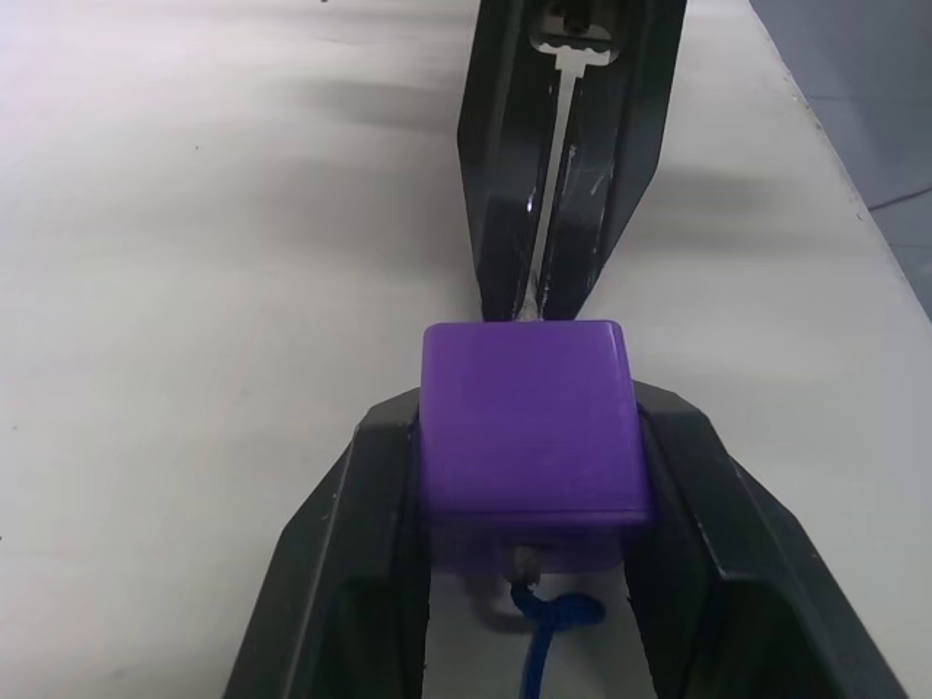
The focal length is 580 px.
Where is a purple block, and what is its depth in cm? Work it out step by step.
Pixel: (532, 457)
Opposite edges: (531, 322), (536, 546)
Size in pixels = sqrt((536 - 531)**2 + (546 - 322)**2) = 224 px
Real size ~ 3.0 cm
Distance from the camera = focal length * real size / size in pixels = 580 * 3.0 / 224 = 7.8 cm
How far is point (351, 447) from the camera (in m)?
0.07
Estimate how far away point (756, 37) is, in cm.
17.3
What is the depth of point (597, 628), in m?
0.08
